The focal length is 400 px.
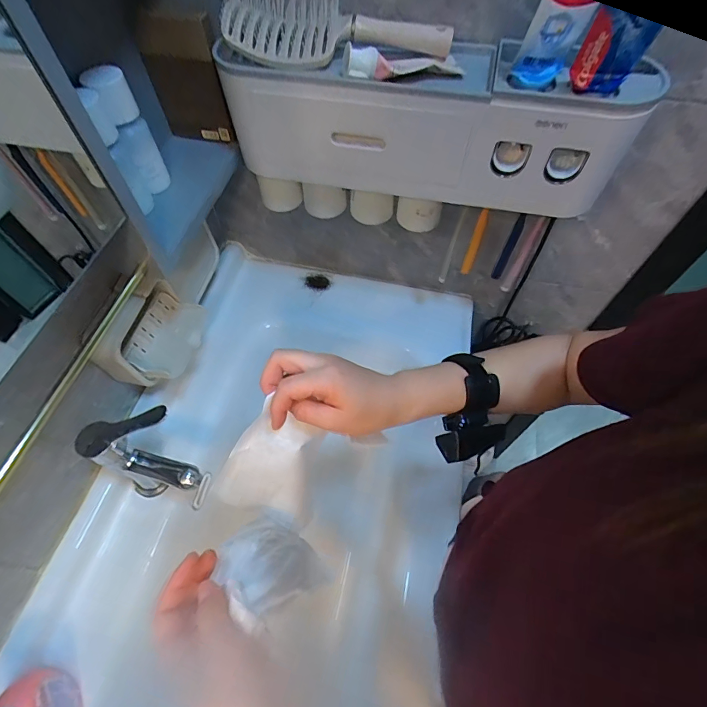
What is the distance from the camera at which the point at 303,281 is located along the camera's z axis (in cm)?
80.1

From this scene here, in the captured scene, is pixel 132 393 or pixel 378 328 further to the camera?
pixel 378 328

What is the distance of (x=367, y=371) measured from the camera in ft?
1.181

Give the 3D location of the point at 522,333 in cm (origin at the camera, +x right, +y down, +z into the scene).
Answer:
(34.7, -4.2, 81.6)

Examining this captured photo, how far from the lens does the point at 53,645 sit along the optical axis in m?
0.466

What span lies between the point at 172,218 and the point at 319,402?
36.5 cm

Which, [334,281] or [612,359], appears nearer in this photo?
[612,359]

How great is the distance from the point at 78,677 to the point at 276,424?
0.427m

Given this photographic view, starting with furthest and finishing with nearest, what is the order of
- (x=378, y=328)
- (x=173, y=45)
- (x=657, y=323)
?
(x=378, y=328) → (x=173, y=45) → (x=657, y=323)

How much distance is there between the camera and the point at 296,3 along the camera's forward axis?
18.27 inches

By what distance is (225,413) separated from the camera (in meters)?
0.655

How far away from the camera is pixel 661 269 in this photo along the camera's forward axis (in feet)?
1.980

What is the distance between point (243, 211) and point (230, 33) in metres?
0.331

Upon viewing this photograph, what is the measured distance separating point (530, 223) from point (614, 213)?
14.4 cm

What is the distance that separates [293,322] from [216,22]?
0.441 meters

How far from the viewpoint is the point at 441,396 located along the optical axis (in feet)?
1.200

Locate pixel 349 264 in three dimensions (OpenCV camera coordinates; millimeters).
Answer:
(-8, -178, 794)

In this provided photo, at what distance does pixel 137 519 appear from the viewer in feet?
1.855

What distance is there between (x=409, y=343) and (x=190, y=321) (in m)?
0.394

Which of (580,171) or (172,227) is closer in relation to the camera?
(580,171)

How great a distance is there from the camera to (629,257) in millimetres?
638

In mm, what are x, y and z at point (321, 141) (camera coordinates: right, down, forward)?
(-39, -257, 483)

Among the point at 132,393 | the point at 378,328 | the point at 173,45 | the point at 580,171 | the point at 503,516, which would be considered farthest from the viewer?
the point at 378,328
